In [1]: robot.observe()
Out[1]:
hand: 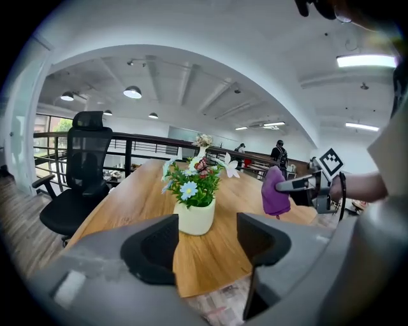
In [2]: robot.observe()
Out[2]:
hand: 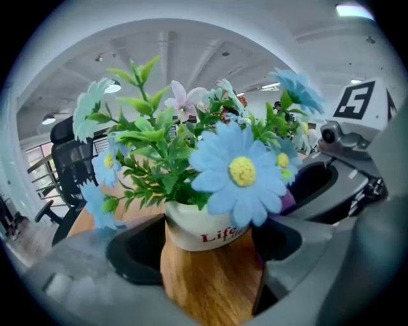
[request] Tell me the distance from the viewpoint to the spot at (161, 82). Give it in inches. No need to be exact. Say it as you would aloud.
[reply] one hundred fifty-six inches
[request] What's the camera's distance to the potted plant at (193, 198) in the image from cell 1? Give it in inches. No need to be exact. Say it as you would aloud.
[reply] seven inches
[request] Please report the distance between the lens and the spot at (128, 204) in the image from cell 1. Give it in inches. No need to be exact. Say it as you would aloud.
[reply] nine inches
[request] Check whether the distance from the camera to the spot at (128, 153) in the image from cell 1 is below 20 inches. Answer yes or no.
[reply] no
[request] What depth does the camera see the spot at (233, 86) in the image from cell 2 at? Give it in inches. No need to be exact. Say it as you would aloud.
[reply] one hundred seventy inches
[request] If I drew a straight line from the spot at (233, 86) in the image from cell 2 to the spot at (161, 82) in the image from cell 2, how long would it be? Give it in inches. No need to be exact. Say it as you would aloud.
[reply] one hundred fifty-three inches
